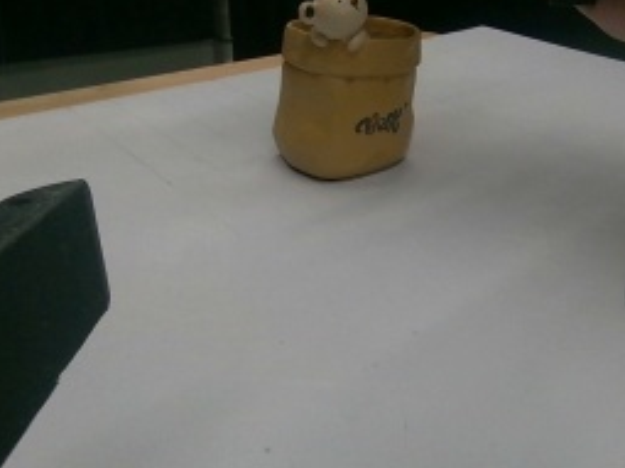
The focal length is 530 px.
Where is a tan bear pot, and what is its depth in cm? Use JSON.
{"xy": [341, 128], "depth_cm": 28.6}
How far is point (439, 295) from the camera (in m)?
0.22
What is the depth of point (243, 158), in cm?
32.6
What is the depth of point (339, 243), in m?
0.25
